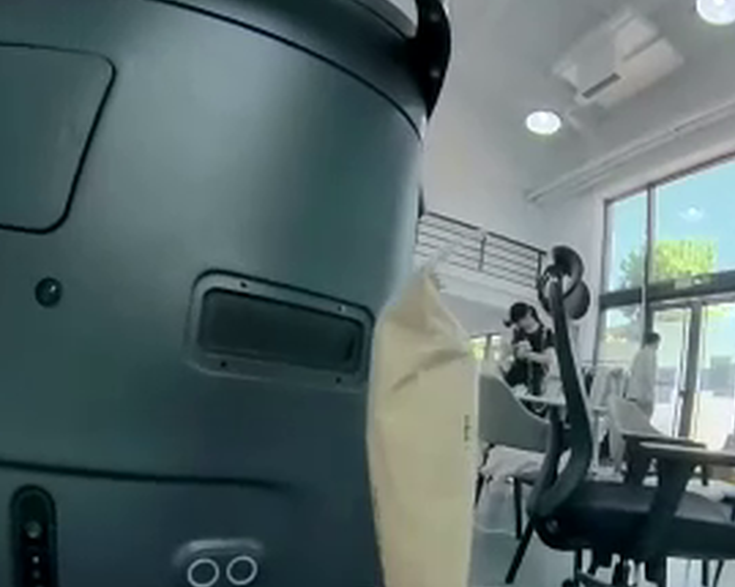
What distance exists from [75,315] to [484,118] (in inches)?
282.66

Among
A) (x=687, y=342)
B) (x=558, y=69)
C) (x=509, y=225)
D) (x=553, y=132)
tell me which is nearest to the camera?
(x=687, y=342)

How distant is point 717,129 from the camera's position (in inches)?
163.02

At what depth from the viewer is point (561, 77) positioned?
5.205m

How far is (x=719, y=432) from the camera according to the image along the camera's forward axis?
3.679m

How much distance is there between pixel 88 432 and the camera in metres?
0.202

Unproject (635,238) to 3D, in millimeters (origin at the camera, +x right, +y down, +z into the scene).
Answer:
(3963, -985, 5570)

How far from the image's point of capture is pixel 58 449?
194 millimetres

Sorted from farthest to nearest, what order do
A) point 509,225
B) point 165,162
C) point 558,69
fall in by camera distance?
point 509,225 > point 558,69 > point 165,162

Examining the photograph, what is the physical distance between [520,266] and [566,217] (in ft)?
3.847

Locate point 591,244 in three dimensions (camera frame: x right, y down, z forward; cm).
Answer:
(355.7, -91.6, 618.8)

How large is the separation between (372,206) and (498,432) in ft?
4.526

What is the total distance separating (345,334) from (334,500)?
0.390 ft

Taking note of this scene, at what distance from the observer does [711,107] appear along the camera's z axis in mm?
3929

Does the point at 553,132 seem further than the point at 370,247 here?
Yes

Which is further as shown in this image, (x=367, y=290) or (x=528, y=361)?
(x=528, y=361)

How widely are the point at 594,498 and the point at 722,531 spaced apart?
32.4 centimetres

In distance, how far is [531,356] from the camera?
10.419 ft

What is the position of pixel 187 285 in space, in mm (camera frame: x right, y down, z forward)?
(-106, -7, 242)

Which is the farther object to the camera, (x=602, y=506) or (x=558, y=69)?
(x=558, y=69)

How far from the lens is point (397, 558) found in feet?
0.254

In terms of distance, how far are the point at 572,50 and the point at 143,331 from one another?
20.176ft

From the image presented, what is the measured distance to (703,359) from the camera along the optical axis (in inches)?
163.88
